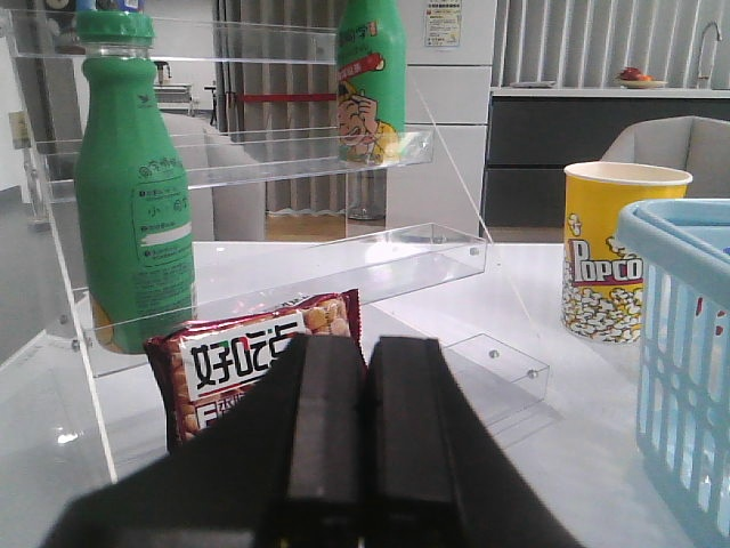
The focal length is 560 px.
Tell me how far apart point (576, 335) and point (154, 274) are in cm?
45.8

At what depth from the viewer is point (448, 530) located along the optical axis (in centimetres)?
6.8

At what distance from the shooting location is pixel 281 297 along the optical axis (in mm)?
392

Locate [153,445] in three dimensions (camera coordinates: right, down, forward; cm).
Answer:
(-16.2, 15.0, 43.1)

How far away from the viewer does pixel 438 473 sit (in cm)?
7.3

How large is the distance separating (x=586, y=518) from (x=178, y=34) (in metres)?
0.47

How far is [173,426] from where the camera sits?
12.73 inches

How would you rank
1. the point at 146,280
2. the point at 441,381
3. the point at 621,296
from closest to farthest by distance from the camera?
the point at 441,381 < the point at 146,280 < the point at 621,296

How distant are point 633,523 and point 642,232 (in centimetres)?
18.6

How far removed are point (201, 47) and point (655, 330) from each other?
1.349ft

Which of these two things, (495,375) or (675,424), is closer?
(675,424)

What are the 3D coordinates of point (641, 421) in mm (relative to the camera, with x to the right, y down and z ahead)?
(198, 124, 405)

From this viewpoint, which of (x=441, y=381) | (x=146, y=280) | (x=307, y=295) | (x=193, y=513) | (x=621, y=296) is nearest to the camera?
(x=193, y=513)

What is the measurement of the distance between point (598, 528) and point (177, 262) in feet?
1.03

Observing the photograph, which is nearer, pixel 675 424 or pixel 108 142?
pixel 108 142

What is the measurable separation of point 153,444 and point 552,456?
0.994ft

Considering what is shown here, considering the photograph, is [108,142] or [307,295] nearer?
[108,142]

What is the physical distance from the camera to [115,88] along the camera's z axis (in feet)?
1.06

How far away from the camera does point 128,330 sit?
34.3 cm

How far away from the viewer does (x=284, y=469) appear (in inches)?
2.84

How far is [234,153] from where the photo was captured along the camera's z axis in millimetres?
437

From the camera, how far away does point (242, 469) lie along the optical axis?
7.0cm

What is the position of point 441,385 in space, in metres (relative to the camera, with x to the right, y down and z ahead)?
(0.013, 0.023, 0.096)
